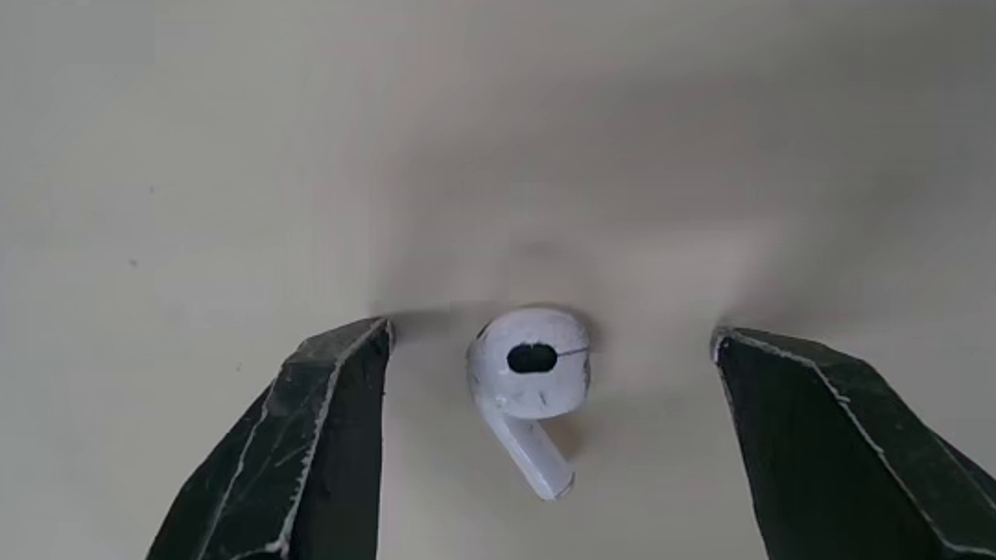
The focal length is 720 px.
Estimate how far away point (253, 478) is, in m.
0.066
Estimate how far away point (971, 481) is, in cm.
6.5
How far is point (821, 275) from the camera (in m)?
0.105
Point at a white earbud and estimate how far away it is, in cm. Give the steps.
Pixel: (528, 358)
Opposite edges: (528, 308), (528, 479)
Size in pixels = 479 − 308 = 171 px
Real size ≈ 2.7 cm
Depth = focal length × real size / size in pixels = 720 × 2.7 / 171 = 11.4 cm
